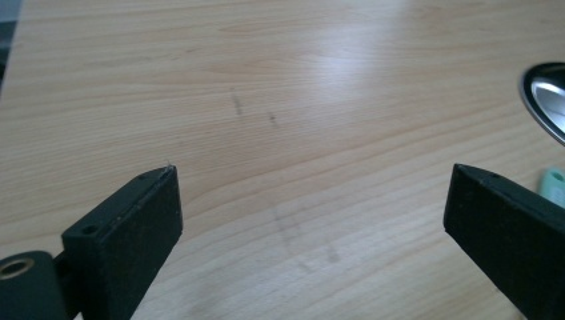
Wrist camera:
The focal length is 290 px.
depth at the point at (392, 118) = 213 mm.
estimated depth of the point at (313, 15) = 296 mm.
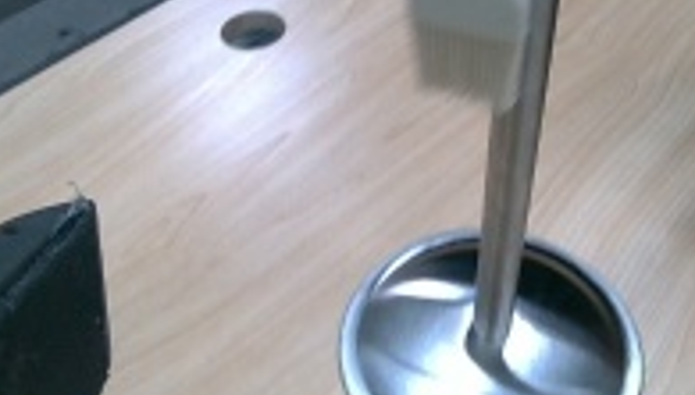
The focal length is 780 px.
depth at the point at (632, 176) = 459 mm.
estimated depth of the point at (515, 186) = 294 mm.
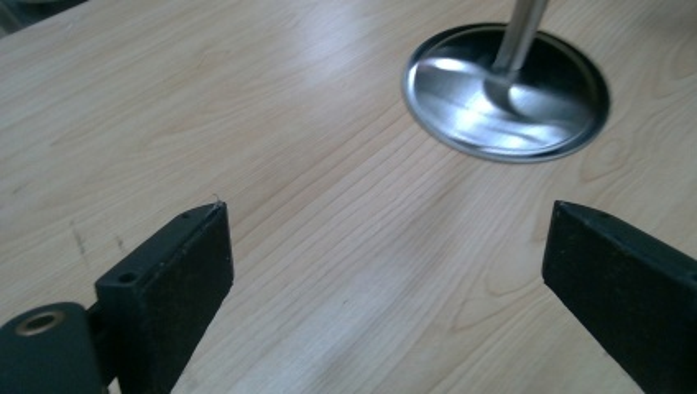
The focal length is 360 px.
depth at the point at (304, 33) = 317 mm.
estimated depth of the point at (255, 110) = 271 mm.
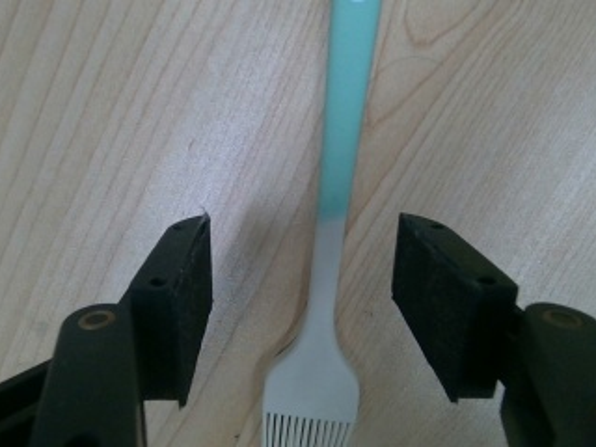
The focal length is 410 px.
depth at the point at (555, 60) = 128 mm.
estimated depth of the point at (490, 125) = 130 mm.
